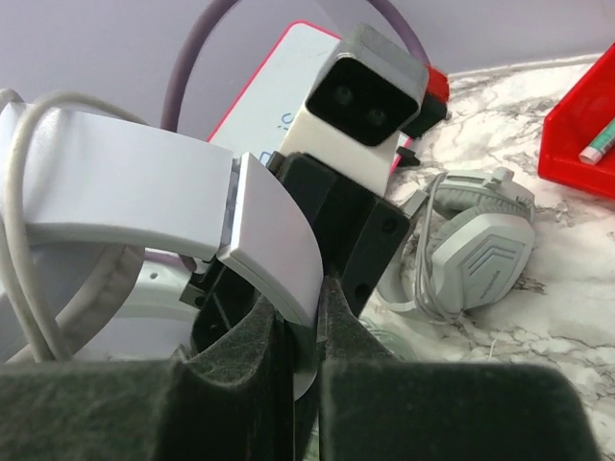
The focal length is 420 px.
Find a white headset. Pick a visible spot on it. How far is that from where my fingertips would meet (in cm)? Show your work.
Where the fingertips would meet: at (308, 285), depth ≈ 14.9 cm
White headset: at (472, 258), depth ≈ 39.7 cm
Ahead = object depth − fingertip depth = 39.7 − 14.9 = 24.8 cm
Right of the fingertips ≈ 14.7 cm
Down from the fingertips ≈ 0.6 cm
Straight-line distance = √(ahead² + right² + down²) = √(24.8² + 14.7² + 0.6²) = 28.8 cm
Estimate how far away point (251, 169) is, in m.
0.096
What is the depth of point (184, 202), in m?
0.083
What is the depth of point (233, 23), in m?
0.801
